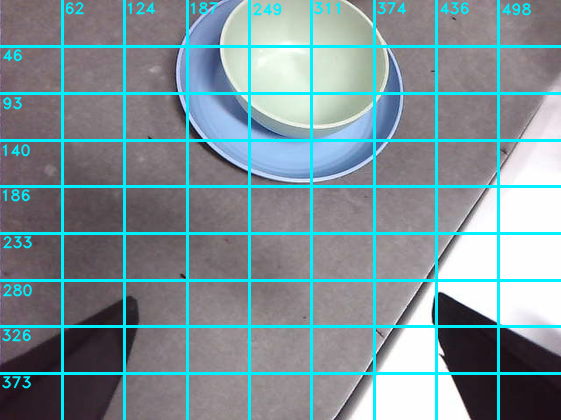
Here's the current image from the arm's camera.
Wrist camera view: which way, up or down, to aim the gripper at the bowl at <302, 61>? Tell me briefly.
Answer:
Up from the camera's view.
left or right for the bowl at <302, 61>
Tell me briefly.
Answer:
I'm going with right.
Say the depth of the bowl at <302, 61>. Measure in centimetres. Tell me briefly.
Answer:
Close to 37.8 cm.
